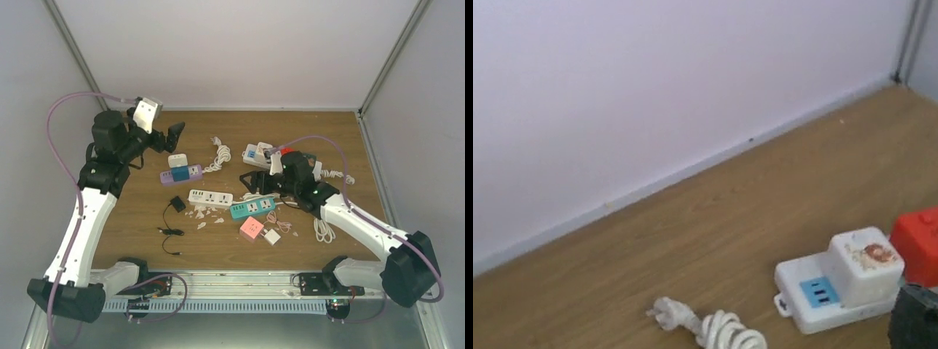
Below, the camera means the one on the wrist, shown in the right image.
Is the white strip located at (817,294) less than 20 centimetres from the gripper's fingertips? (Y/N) N.
